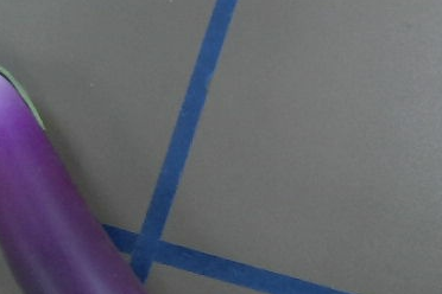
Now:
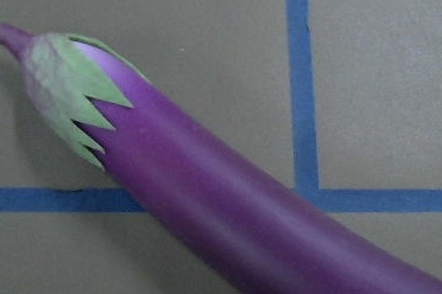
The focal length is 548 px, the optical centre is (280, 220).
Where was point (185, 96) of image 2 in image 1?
[78, 127]
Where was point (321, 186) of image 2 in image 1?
[162, 238]
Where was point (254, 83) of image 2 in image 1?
[140, 130]
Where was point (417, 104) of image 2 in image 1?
[275, 186]
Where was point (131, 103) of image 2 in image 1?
out of view
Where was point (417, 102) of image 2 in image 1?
[276, 184]
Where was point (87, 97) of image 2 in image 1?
out of view
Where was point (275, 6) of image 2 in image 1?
[183, 63]
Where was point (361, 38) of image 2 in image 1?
[249, 111]
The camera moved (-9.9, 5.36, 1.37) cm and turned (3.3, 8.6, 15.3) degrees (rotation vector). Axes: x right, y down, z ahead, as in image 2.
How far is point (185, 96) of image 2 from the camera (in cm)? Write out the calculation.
Same point in image 1: (78, 127)
Lens distortion: small
Corrected for the turn = (78, 127) rotated by (-3.3, -8.6, -15.3) degrees = (-34, 225)
Disparity in x = -34 − 185 = -219 px
Pixels from centre = -34 − 280 = -314 px
Depth = (focal length × move right − pixels from centre × move ahead) ÷ disparity = (548 × (-9.9) − (-314) × 1.37) ÷ (-219) = (-5425.2 − (-430.18)) ÷ (-219) = -4995.02 ÷ (-219) = 22.8 cm
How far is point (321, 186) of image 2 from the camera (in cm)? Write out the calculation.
Same point in image 1: (162, 238)
Lens distortion: small
Corrected for the turn = (162, 238) rotated by (-3.3, -8.6, -15.3) degrees = (86, 314)
Disparity in x = 86 − 321 = -235 px
Pixels from centre = 86 − 280 = -194 px
Depth = (focal length × move right − pixels from centre × move ahead) ÷ disparity = (548 × (-9.9) − (-194) × 1.37) ÷ (-235) = (-5425.2 − (-265.78)) ÷ (-235) = -5159.42 ÷ (-235) = 22.0 cm
